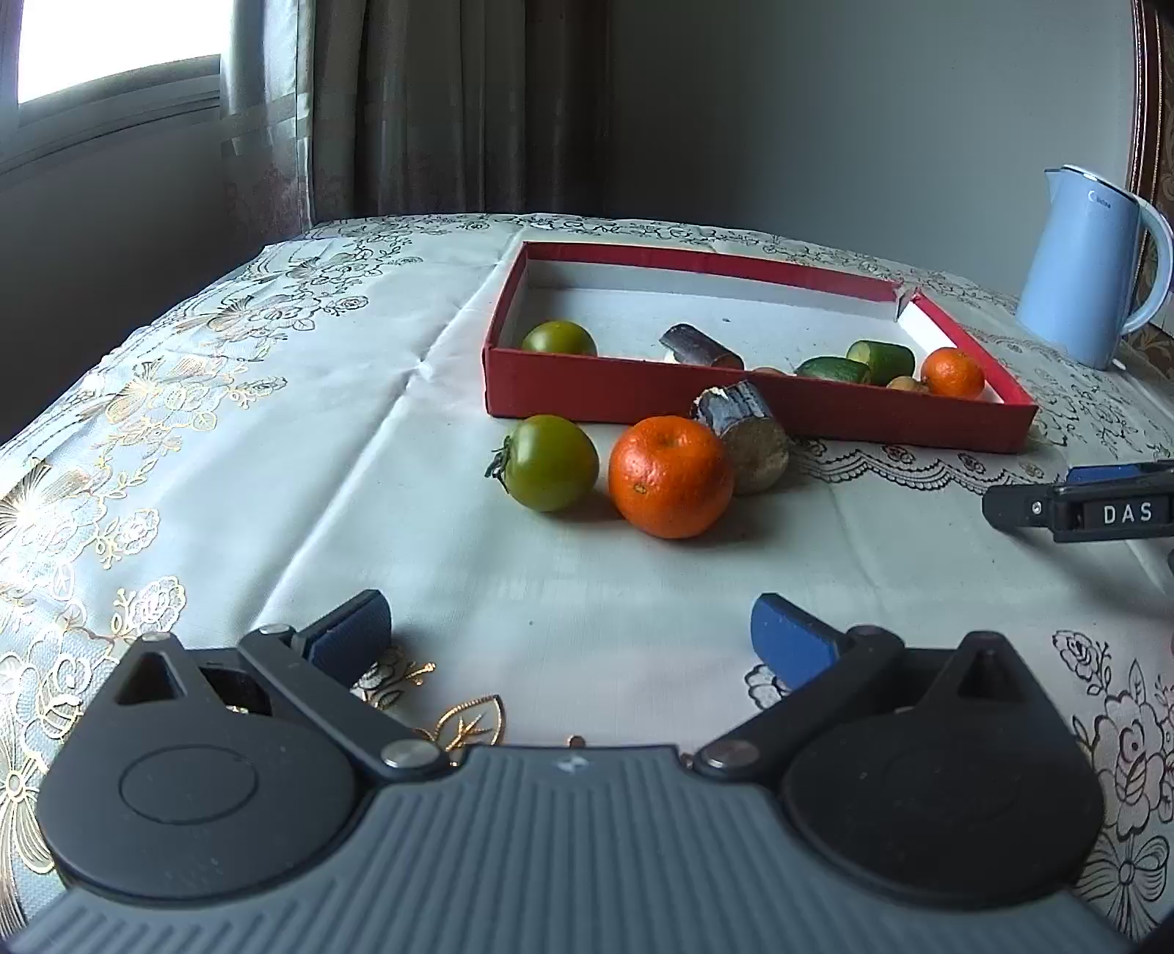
[request] Estimate depth: the green tomato at (552, 462).
a. 18.7 centimeters b. 12.9 centimeters c. 8.9 centimeters
[reply] a.
[request] Guess how far the dark cut chunk at (745, 433) is from the lens.
a. 5.3 centimeters b. 10.4 centimeters c. 40.0 centimeters d. 20.4 centimeters
[reply] d.
[request] The green tomato at (552, 462) — how wide is it in reality?
a. 3.4 centimeters b. 2.4 centimeters c. 1.6 centimeters
[reply] a.
[request] How far into the scene is the orange at (671, 476), counting from the camera?
a. 7.2 centimeters b. 17.7 centimeters c. 11.3 centimeters
[reply] b.
